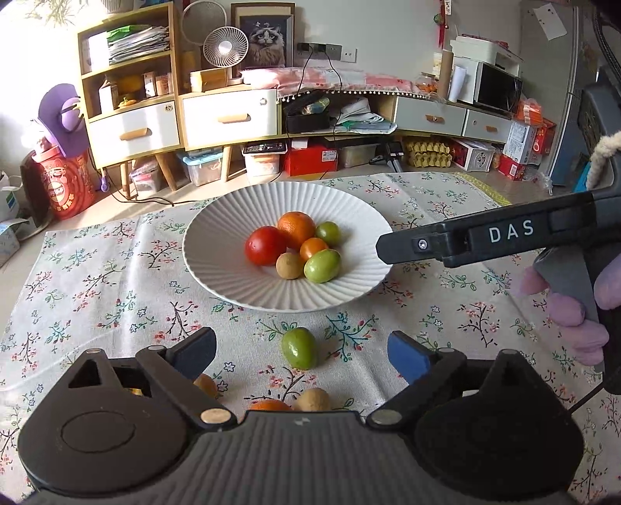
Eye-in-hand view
Input: Not the length, the width: how wide is the loose green fruit at <299, 348>? (Unit: cm)
Output: 2.7 centimetres
Input: Where along the depth axis is the loose green fruit at <299, 348>, counting from the camera? (Unit: cm)
Output: 20.6 centimetres
